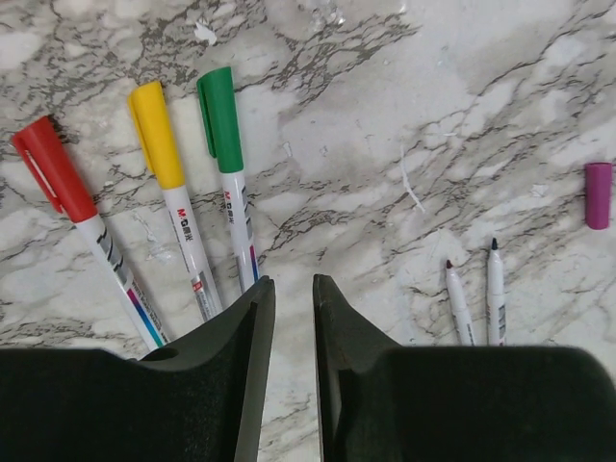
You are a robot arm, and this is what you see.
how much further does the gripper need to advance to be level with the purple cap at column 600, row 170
7.9 cm
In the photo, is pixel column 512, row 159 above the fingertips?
Yes
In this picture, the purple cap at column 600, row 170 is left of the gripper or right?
Right
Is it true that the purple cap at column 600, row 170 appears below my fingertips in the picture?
No
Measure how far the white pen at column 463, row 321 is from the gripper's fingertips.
12.9 cm
